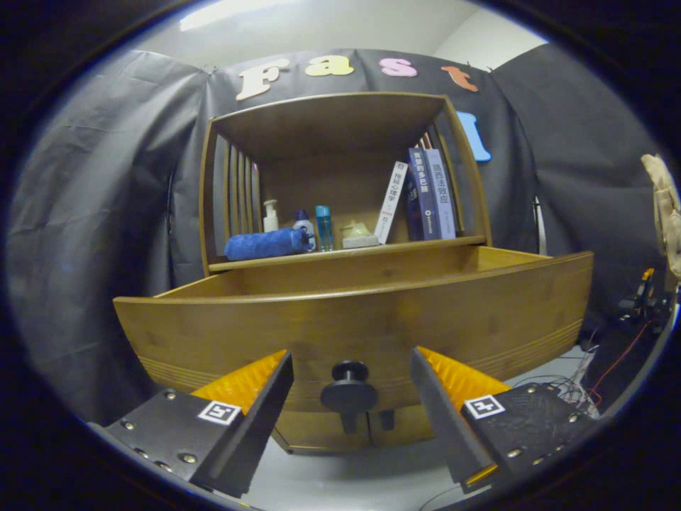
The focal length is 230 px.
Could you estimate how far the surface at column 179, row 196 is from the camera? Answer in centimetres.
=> Approximately 69.4 centimetres.
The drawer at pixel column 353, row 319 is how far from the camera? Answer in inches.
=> Approximately 5.7 inches.
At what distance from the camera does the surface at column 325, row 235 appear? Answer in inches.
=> Approximately 25.7 inches.
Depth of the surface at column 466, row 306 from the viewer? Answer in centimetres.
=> Approximately 14.2 centimetres.
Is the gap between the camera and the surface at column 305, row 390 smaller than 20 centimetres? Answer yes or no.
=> Yes.
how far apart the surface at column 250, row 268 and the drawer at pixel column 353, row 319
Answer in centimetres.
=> Approximately 35.9 centimetres.
